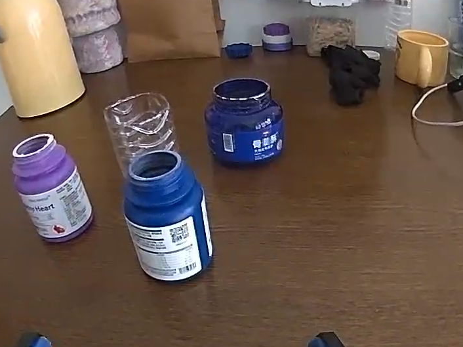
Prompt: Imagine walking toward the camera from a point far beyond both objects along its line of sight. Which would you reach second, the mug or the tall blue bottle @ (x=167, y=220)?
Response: The tall blue bottle.

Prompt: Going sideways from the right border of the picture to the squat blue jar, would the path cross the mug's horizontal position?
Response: Yes.

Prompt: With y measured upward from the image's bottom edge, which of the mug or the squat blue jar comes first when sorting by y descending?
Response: The mug.

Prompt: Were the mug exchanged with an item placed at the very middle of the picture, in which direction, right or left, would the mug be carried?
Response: Left.

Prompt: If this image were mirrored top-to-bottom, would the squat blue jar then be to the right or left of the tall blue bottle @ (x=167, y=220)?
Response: Right.

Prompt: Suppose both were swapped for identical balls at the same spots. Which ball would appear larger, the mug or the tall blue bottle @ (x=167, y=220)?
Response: The tall blue bottle.

